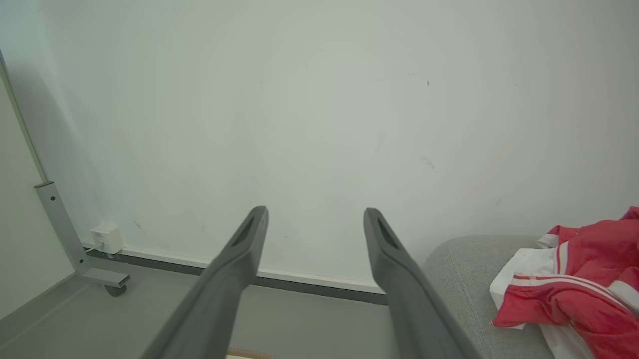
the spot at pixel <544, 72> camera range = 435 millimetres.
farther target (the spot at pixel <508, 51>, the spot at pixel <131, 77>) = The spot at pixel <131, 77>.
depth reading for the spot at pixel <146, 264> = 829 millimetres.
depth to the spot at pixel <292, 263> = 716 millimetres.
